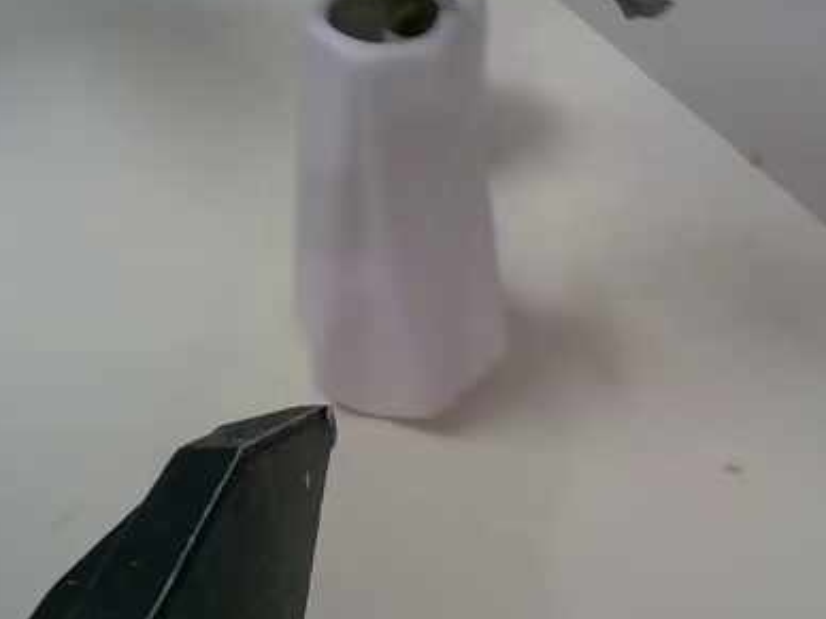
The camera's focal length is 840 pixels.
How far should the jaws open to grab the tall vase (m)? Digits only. 0.059
